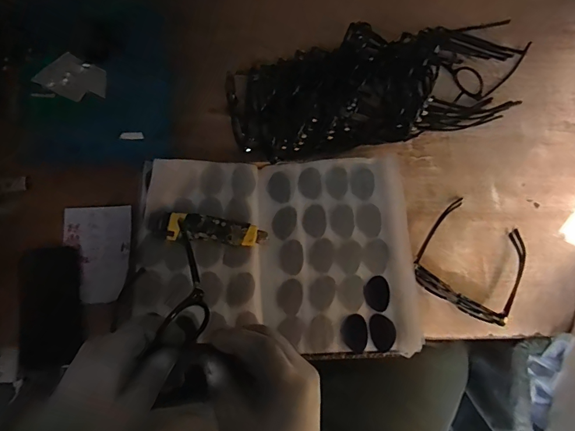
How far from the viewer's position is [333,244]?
60.2cm

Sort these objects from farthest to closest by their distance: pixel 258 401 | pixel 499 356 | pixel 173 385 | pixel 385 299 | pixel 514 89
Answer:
pixel 514 89, pixel 499 356, pixel 385 299, pixel 173 385, pixel 258 401

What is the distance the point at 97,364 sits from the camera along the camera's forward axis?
31.1cm

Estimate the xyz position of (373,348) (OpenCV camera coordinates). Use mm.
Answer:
(116, 181, 568)

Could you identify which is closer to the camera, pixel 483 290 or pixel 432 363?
pixel 432 363

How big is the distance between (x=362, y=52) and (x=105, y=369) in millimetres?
589

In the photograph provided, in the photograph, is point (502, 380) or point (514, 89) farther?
point (514, 89)

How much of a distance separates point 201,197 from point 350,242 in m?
0.229

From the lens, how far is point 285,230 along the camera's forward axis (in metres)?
0.600

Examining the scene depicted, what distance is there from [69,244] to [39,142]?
16.0 cm

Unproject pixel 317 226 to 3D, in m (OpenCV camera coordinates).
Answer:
(0.043, 0.017, 0.608)

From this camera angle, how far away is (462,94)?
71.4 centimetres

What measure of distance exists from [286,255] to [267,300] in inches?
2.74

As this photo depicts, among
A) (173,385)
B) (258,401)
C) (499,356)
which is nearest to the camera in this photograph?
(258,401)

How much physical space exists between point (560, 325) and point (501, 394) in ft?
0.444

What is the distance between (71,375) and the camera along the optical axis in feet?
1.039

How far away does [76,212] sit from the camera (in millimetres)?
610

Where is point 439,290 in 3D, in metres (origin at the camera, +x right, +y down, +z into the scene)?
(0.221, 0.110, 0.616)

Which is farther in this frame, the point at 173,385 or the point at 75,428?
the point at 173,385

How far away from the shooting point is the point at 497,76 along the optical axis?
2.459 ft

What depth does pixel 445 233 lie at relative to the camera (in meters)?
0.667

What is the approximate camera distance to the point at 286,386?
29.8 cm

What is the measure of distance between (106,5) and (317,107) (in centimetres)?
34.3
